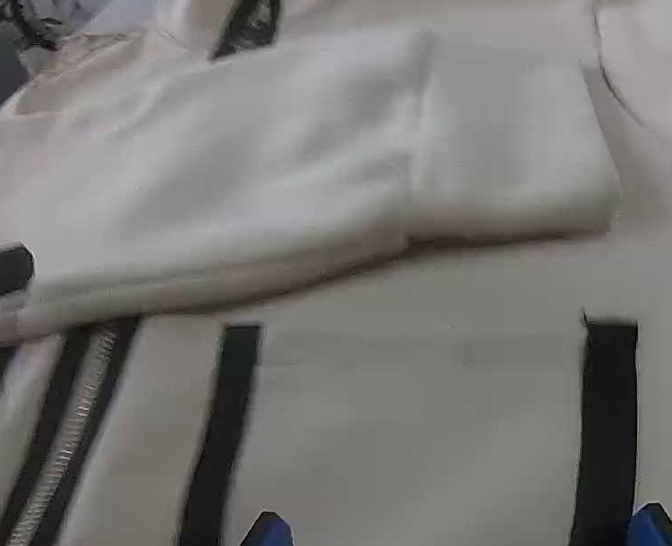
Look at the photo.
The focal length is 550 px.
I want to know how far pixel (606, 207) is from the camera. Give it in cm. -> About 13.4 cm from the camera.
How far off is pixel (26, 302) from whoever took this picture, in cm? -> Roughly 17.5 cm from the viewpoint.
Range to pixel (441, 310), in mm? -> Somewhere near 133 mm.
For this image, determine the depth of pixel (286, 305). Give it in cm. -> Around 15.3 cm.
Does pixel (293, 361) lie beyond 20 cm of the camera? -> no
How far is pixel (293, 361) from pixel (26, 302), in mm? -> About 108 mm, straight-line.
